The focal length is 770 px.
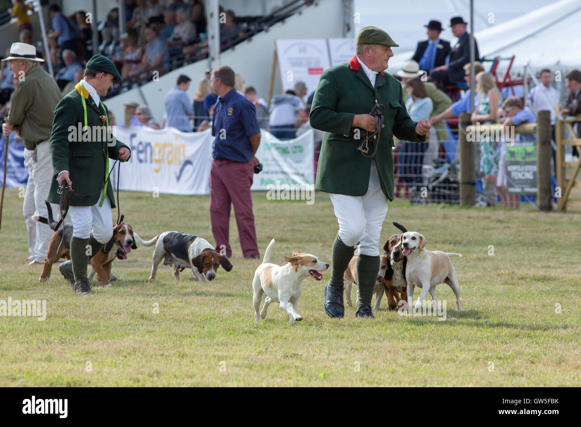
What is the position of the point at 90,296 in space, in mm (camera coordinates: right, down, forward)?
(-1667, 693, 6422)

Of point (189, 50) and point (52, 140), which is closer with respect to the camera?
point (52, 140)

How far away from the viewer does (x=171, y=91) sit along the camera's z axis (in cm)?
1684

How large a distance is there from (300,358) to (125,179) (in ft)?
46.5

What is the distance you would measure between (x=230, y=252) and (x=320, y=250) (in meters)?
1.08

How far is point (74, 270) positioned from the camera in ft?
21.5

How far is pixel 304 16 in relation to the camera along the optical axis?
2100cm

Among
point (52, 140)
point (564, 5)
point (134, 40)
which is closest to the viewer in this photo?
point (52, 140)

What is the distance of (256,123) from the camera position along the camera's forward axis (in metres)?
8.75

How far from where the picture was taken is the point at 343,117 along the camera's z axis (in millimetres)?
5211

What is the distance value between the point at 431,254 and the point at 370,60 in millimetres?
1568

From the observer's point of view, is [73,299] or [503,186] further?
[503,186]

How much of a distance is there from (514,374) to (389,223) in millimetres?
7640

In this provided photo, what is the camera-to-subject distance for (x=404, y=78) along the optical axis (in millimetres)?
14477

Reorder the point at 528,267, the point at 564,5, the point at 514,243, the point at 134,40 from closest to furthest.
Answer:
the point at 528,267, the point at 514,243, the point at 564,5, the point at 134,40

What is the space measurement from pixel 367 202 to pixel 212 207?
3754 mm

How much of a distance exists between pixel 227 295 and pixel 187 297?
34 centimetres

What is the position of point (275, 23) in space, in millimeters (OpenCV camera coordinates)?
(-405, -5140, 20875)

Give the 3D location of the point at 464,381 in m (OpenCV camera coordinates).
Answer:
(0.89, 0.86, 3.94)

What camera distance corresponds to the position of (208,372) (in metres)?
4.11

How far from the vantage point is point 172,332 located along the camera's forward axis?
5102 mm

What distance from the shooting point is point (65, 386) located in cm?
384

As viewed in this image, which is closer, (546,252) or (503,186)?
(546,252)
